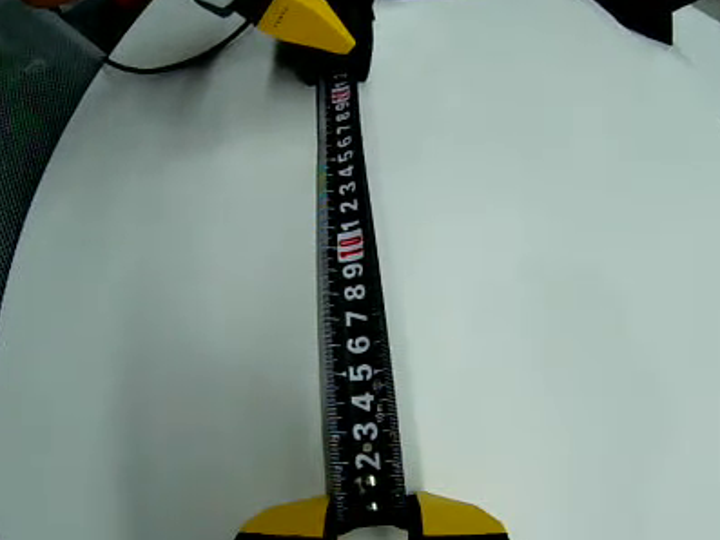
The black plastic tape measure seen at column 360, row 415 — how wide is it in reality, in inches?

0.9in.

